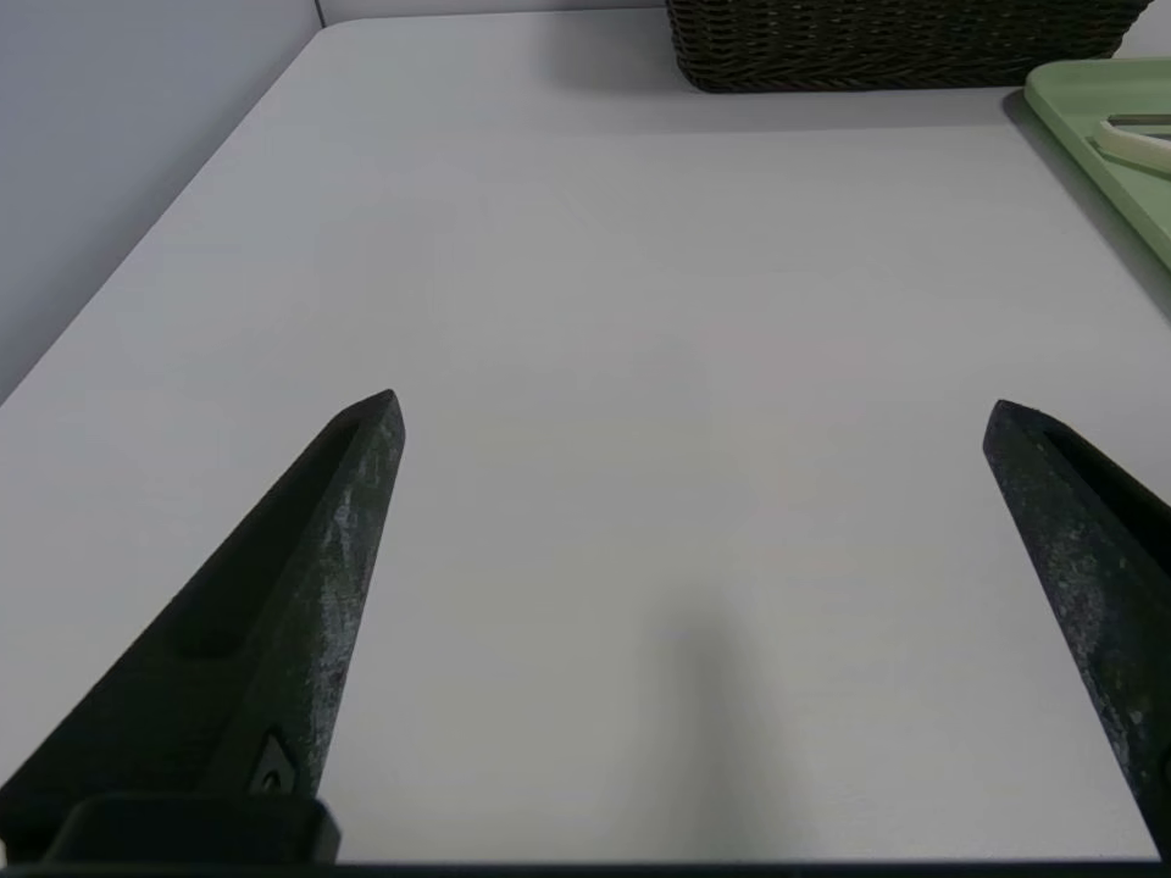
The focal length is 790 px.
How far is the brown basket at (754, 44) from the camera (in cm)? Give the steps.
Physical span: about 23.6 cm
Edges: (675, 45), (1117, 45)
Apparent span = 1117 - 675 = 442 px
Depth = focal length * physical span / apparent span = 790 * 23.6 / 442 = 42.2 cm
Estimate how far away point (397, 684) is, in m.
0.19
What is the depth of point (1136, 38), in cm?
47.4
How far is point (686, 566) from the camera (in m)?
0.21
